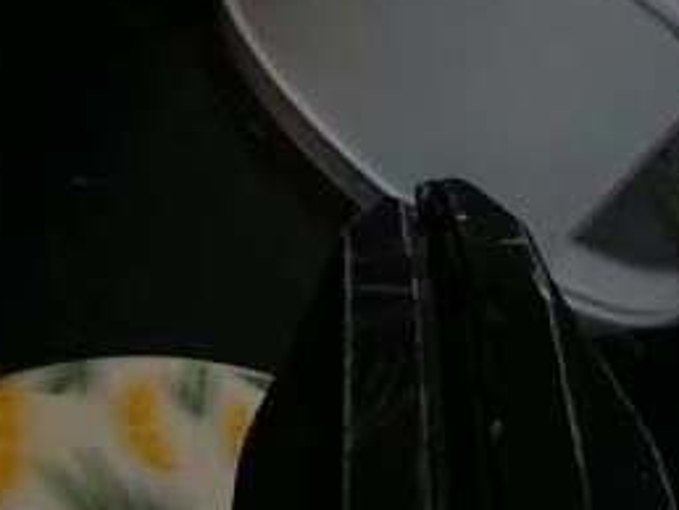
Which one is less deep in the scene, the spot at pixel (185, 356) or the spot at pixel (432, 369)?
A. the spot at pixel (432, 369)
B. the spot at pixel (185, 356)
Answer:
A
What depth would a depth sensor at the camera report for the spot at pixel (390, 385)?
A. 138mm
B. 78mm
C. 246mm
Answer:
B
From the camera's point of view, which is nearer: the spot at pixel (98, 203) or the spot at pixel (525, 345)?
A. the spot at pixel (525, 345)
B. the spot at pixel (98, 203)
Answer:
A
Please give distance of the spot at pixel (432, 369) from the spot at pixel (267, 214).
A. 74mm
B. 134mm
C. 442mm
D. 243mm
Answer:
D
